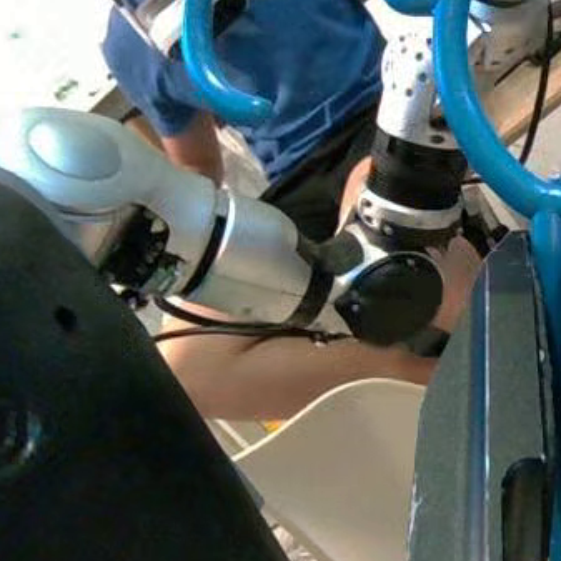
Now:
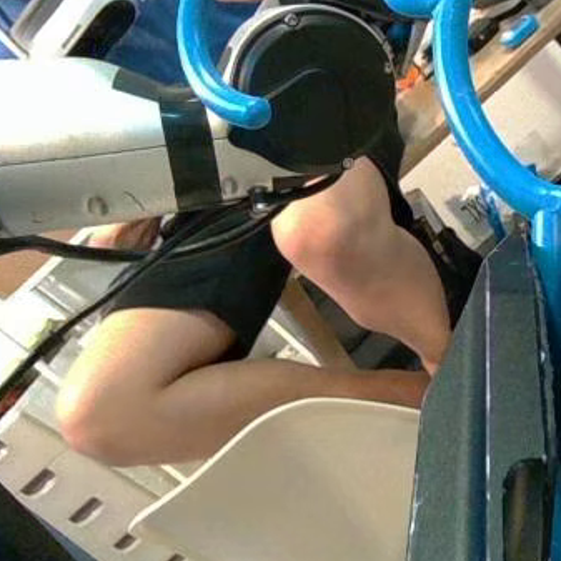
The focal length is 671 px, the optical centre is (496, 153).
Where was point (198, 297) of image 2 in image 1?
hidden
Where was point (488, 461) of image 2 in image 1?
on the gripper
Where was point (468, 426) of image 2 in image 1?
on the gripper
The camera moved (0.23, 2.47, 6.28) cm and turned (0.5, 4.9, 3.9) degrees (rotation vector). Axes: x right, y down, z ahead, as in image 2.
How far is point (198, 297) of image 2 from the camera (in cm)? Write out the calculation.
In image 1: hidden, so can't triangulate
Estimated depth ~ 88.5 cm
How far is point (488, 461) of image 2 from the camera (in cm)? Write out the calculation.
In image 1: it moves with the camera, so can't triangulate
Estimated depth ~ 6.2 cm
